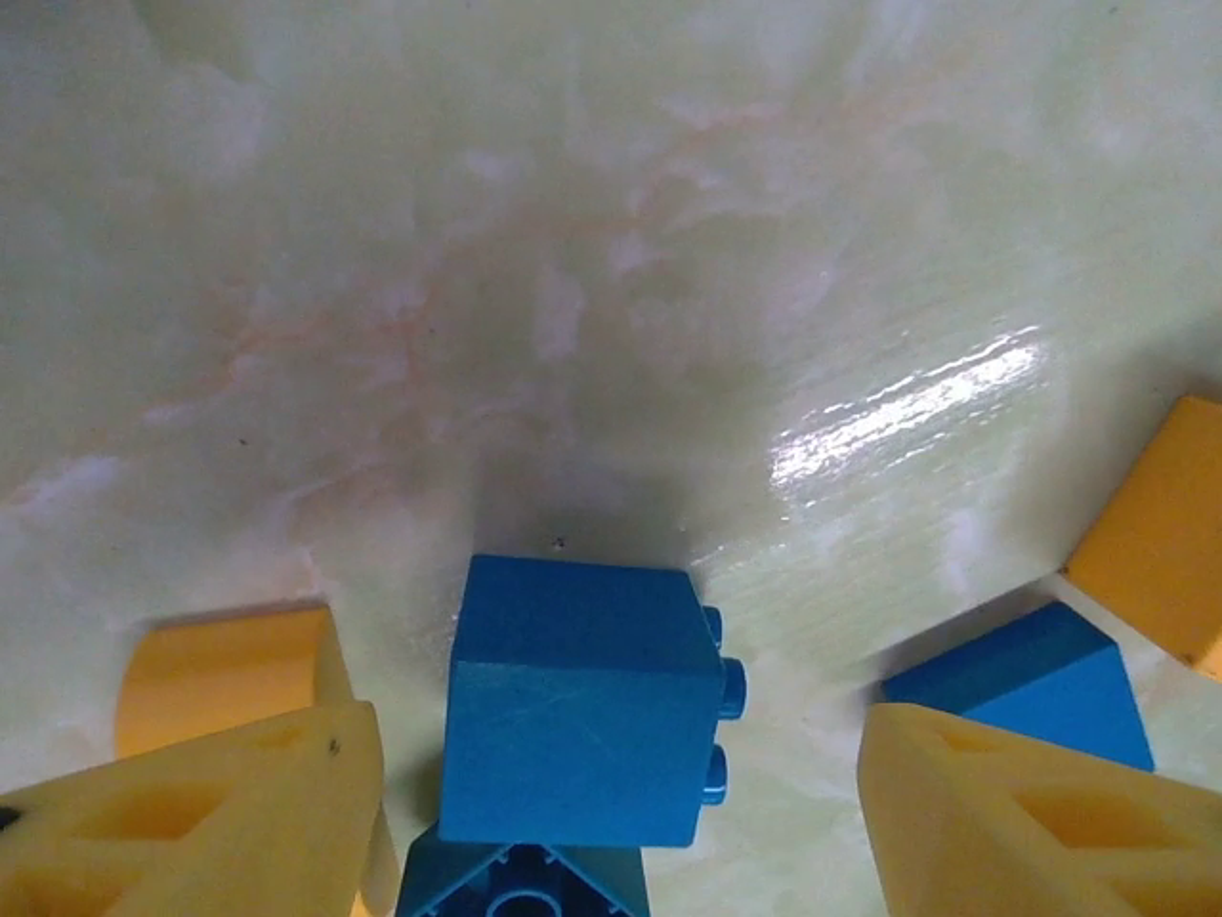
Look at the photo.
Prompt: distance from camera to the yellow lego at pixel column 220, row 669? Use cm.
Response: 12.2cm

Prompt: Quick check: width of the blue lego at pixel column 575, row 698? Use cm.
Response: 3.9cm

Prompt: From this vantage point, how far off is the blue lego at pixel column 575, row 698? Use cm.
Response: 10.4cm

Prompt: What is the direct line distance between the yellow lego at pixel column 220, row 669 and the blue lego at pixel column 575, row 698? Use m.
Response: 0.062m

